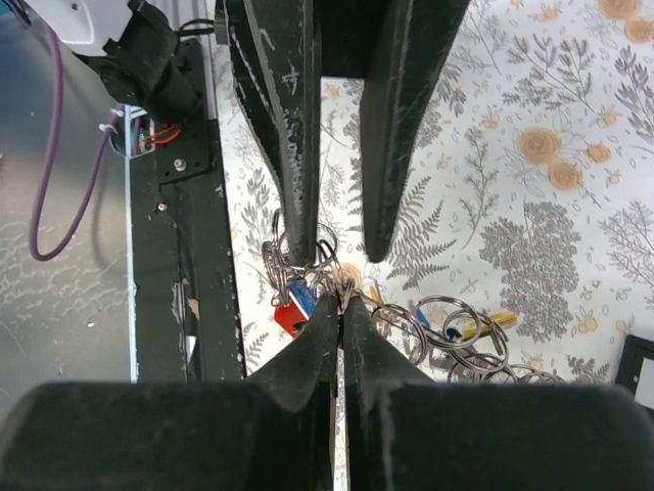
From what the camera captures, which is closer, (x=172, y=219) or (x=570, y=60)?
(x=570, y=60)

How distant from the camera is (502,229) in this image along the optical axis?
1.371 feet

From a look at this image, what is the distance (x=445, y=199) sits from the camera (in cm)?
44.2

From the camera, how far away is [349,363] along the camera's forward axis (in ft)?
0.293

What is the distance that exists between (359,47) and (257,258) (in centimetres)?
34.4

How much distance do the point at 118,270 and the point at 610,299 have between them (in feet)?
1.686

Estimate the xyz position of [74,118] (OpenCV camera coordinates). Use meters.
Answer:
(-0.344, -0.174, 0.614)

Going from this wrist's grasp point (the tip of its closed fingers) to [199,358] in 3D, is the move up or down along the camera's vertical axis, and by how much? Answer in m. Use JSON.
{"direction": "down", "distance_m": 0.098}

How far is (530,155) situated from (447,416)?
17.90 inches

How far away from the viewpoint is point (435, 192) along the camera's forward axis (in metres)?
0.447

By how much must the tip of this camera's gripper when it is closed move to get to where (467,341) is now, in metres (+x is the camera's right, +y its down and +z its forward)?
(0.122, 0.066, 0.242)

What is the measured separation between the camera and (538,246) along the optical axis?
1.327ft

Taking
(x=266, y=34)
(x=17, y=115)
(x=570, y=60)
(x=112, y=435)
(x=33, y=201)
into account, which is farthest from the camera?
(x=17, y=115)

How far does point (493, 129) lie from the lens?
448 millimetres

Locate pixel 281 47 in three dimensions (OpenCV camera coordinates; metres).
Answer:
(-0.011, -0.050, 0.112)

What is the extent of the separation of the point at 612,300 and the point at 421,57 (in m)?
0.357

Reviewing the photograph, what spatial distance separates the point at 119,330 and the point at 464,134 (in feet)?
1.416

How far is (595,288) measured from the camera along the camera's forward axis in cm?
38.1

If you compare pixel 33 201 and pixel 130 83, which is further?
pixel 33 201

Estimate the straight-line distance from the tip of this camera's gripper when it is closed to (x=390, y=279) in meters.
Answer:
0.291

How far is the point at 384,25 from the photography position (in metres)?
0.131

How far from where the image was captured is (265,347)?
45.0cm

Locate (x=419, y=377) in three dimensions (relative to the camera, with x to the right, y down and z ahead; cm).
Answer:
(1.7, 2.4, 7.9)

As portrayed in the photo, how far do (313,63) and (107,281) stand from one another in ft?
1.594

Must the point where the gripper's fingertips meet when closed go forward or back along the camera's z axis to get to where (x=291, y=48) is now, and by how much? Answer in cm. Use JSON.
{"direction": "back", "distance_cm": 3.7}

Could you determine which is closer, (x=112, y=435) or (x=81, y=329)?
(x=112, y=435)

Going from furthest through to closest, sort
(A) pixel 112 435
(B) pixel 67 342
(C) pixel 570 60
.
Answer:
(B) pixel 67 342, (C) pixel 570 60, (A) pixel 112 435
